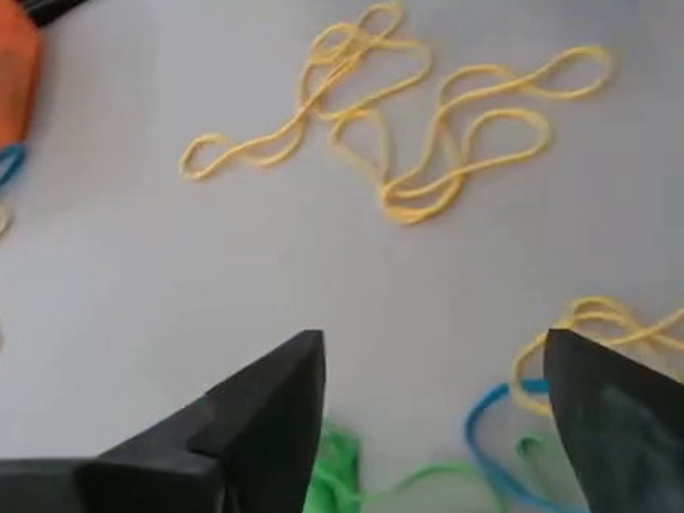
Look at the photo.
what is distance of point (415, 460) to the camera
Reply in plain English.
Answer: The estimated depth of point (415, 460) from the camera is 193 mm.
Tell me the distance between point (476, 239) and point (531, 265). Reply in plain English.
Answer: The segment joining point (476, 239) and point (531, 265) has a length of 27 mm.
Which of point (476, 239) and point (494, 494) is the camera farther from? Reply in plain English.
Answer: Ranking point (476, 239) and point (494, 494) by depth, the farther comes out as point (476, 239).
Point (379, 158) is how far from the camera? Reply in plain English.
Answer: Looking through the camera, point (379, 158) is about 265 mm away.
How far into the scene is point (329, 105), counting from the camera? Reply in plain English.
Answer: From where the picture was taken, point (329, 105) is about 296 mm away.
